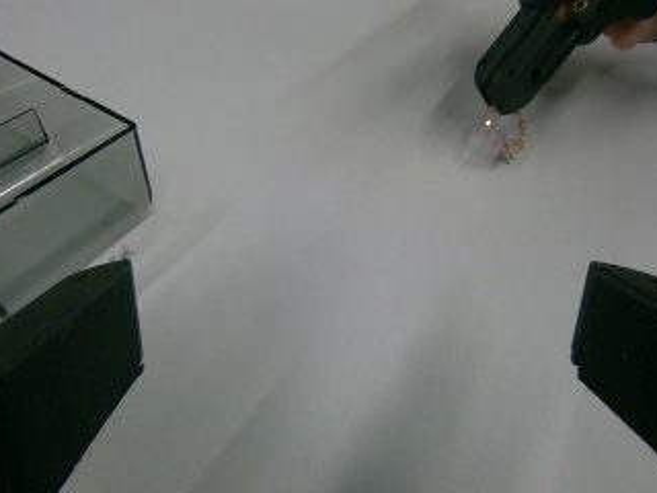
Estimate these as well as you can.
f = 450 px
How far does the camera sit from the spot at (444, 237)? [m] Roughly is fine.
0.19 meters.

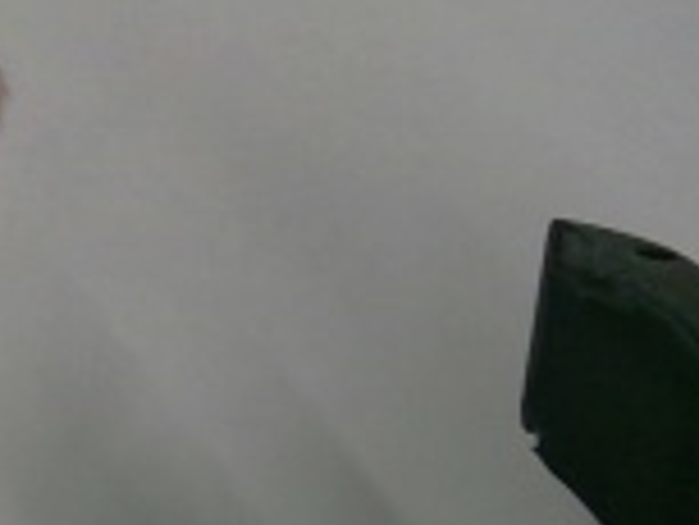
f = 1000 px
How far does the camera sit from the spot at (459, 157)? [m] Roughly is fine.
0.17 meters.

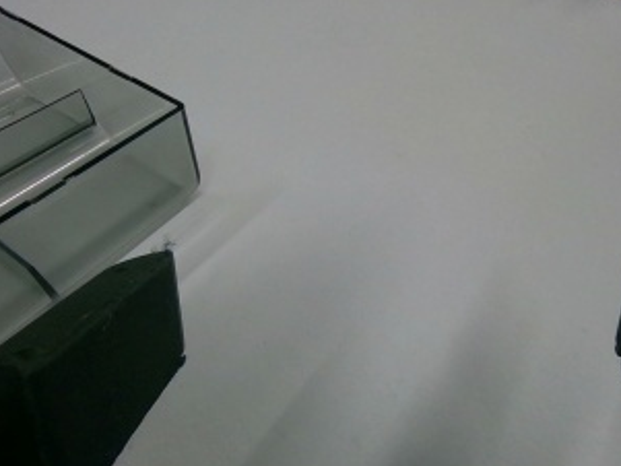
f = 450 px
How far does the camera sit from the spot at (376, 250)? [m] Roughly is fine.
0.17 meters.

